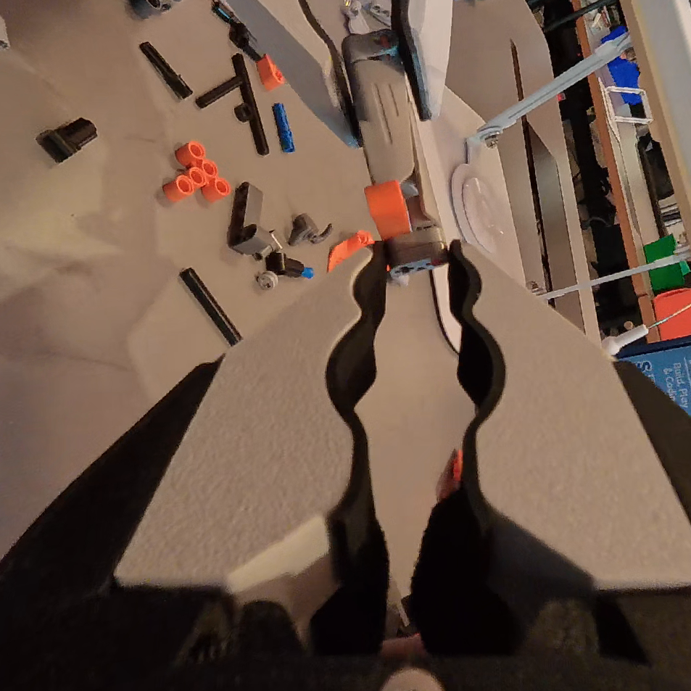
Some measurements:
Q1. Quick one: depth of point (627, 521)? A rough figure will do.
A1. ~7 centimeters

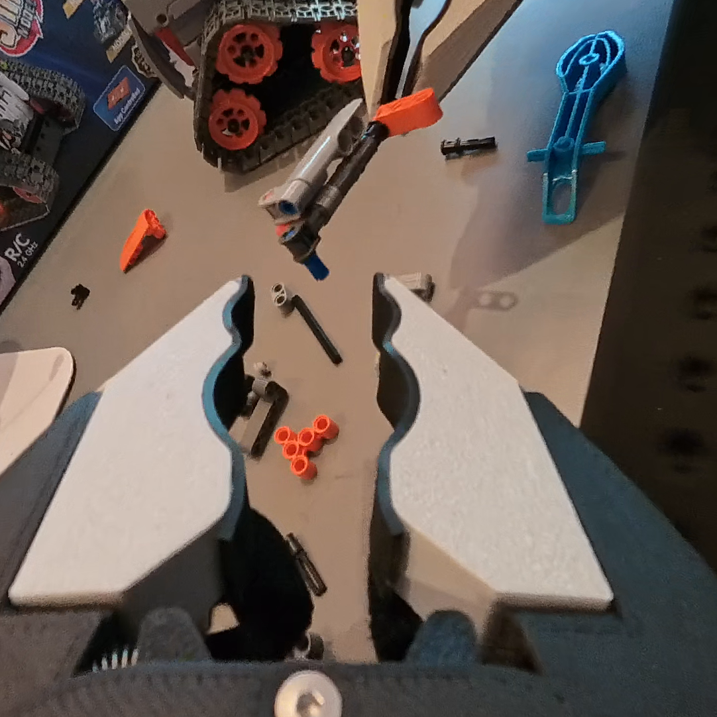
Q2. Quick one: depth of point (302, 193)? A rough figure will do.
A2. ~14 centimeters

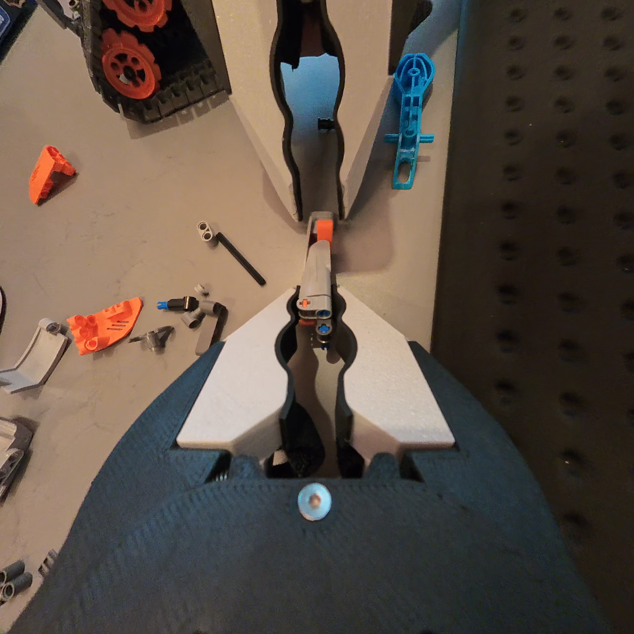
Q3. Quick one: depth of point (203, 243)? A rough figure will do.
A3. ~18 centimeters

